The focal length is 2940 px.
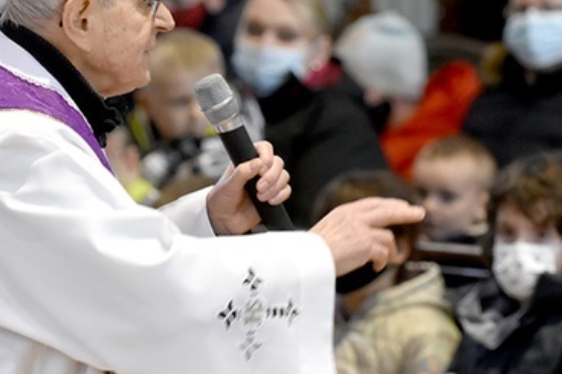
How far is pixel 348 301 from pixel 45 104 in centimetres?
326

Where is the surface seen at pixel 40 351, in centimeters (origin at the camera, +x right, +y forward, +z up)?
(-40, 490, -27)

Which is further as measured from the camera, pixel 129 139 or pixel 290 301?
pixel 129 139

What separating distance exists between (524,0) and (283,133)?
974mm

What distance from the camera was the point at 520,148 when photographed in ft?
32.7

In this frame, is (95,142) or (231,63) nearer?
(95,142)

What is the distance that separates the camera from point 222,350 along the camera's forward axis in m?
4.80

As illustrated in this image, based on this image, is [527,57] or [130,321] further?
[527,57]

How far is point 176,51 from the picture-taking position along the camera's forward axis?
34.2ft

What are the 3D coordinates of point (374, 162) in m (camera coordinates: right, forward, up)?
(0.31, 9.64, 0.08)

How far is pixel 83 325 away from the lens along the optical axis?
4.74m

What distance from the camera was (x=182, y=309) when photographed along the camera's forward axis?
4.75 meters

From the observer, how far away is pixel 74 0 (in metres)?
4.93

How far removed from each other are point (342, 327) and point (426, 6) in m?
7.21

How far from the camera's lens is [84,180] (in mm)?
4817

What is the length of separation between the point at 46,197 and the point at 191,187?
3.87 m

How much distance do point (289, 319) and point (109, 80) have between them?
0.58 m

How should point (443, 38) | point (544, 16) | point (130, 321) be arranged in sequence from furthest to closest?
point (443, 38), point (544, 16), point (130, 321)

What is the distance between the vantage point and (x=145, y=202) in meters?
8.97

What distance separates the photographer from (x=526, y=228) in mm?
7405

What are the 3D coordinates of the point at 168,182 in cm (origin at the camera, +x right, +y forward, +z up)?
(-38, 993, 2)

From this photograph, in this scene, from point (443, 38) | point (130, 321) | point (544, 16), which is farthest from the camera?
point (443, 38)

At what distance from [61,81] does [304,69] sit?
18.7ft
